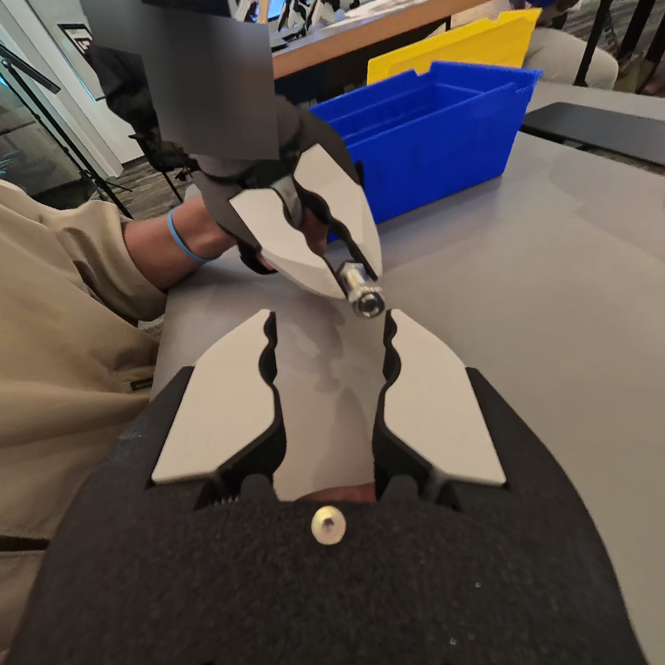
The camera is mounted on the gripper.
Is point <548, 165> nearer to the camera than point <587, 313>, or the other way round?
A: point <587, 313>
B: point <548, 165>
A: point <587, 313>
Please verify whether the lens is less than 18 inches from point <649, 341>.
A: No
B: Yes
B: Yes
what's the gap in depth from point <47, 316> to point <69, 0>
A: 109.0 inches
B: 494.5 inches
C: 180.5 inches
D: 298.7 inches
A: 109.0 inches
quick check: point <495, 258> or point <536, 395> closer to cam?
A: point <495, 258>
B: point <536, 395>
B: point <536, 395>
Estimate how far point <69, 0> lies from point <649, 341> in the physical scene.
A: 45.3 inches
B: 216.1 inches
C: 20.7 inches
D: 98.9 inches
B: 216.1 inches
